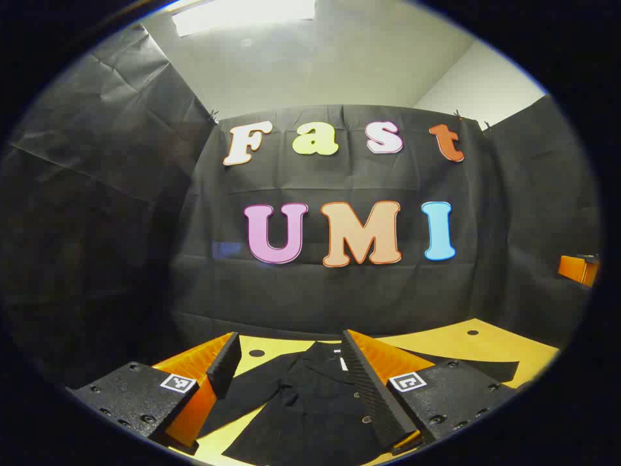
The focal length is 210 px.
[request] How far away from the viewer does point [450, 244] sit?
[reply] ~70.4 cm
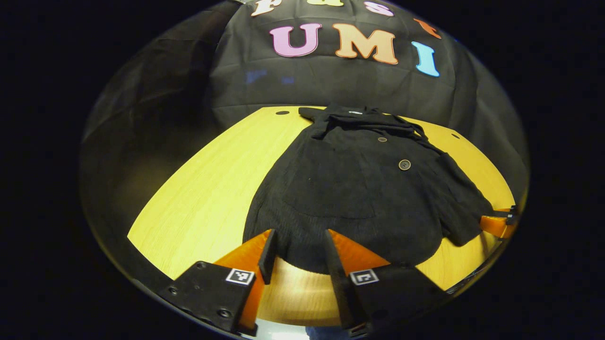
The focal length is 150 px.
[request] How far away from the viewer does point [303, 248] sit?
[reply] ~12.7 cm
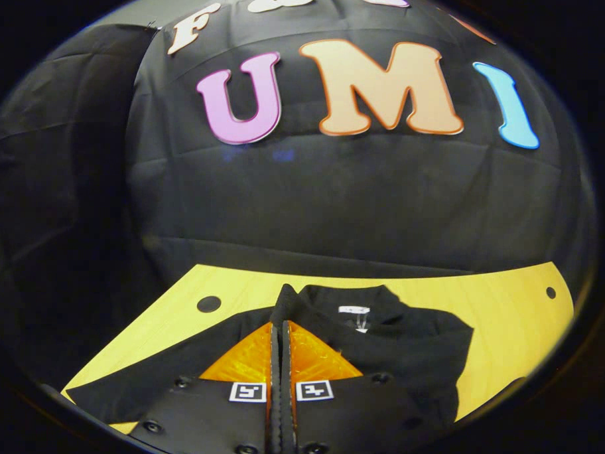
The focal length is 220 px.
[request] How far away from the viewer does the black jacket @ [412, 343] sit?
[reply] ~24.4 cm
